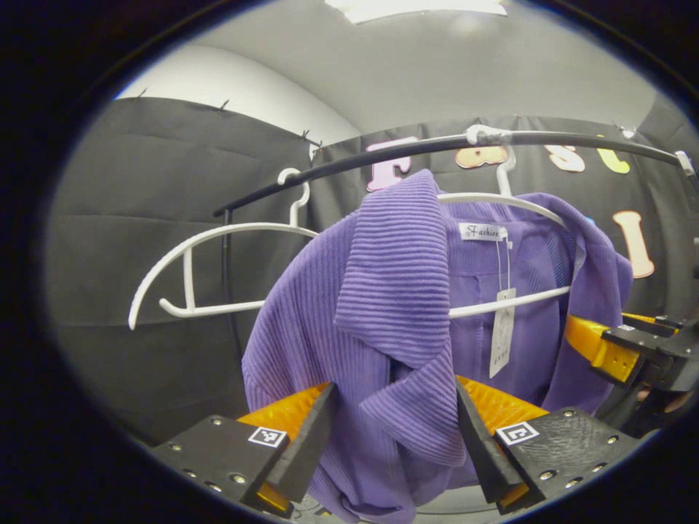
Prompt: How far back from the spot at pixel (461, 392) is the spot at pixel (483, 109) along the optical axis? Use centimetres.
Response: around 170.4 cm

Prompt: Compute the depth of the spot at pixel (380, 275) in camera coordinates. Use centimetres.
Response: around 11.1 cm

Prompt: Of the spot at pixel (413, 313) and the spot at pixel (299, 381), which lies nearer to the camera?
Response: the spot at pixel (413, 313)

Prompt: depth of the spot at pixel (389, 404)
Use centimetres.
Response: around 9.2 cm

